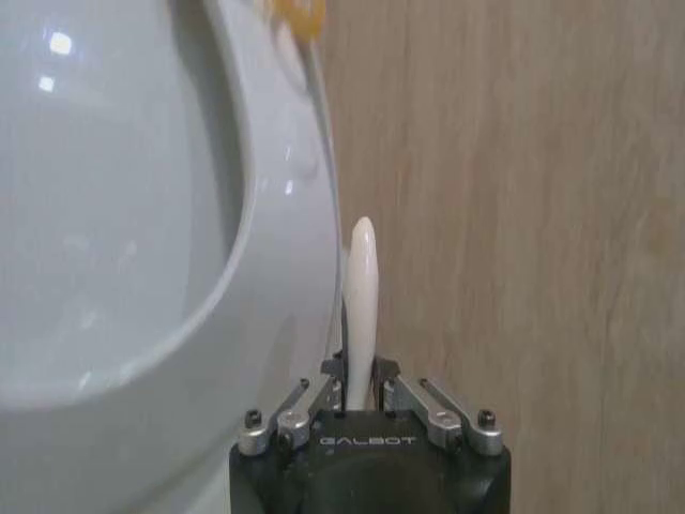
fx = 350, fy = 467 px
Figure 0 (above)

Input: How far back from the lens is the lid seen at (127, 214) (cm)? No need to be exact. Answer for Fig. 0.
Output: 24
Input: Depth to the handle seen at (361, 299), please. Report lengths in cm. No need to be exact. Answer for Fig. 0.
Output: 21
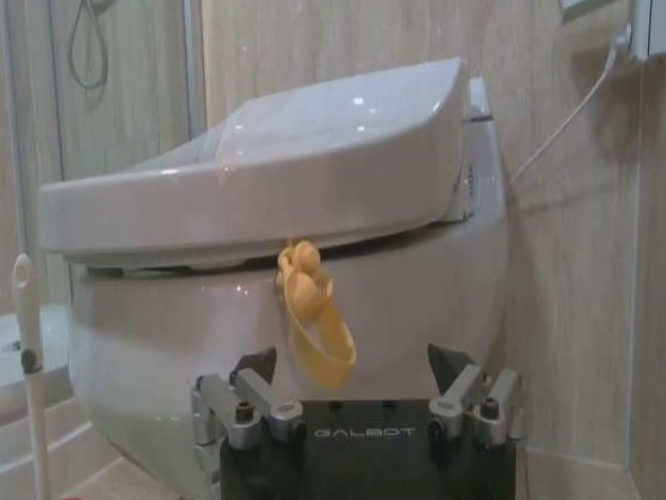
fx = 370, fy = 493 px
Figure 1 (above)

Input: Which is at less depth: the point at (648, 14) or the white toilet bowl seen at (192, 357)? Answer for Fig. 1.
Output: white toilet bowl seen at (192, 357)
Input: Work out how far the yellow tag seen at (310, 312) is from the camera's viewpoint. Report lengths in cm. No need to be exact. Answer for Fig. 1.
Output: 23
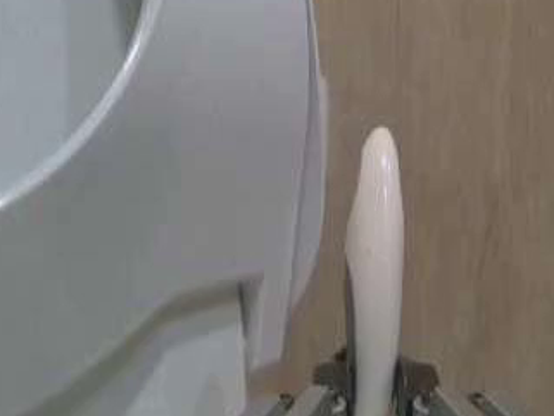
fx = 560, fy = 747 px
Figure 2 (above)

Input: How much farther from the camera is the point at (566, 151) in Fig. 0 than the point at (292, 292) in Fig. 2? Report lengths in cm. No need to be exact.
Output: 13
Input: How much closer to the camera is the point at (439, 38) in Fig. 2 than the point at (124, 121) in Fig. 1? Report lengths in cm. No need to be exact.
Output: 36
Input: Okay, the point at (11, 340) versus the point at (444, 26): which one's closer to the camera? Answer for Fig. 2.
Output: point at (11, 340)
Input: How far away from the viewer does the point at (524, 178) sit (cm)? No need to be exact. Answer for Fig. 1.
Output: 76
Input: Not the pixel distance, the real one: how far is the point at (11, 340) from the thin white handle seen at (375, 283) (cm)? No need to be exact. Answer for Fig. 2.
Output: 13
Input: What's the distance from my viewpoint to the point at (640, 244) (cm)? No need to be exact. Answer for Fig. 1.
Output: 61
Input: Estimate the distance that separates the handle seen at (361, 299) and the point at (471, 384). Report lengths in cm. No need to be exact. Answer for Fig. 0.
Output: 37
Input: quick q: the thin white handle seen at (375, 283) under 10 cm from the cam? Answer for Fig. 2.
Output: No.
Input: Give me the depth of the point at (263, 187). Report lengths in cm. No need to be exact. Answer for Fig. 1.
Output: 23
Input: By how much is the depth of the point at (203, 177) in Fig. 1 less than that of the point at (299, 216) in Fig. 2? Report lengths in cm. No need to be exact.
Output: 8
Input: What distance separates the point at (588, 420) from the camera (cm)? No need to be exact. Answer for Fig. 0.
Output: 41
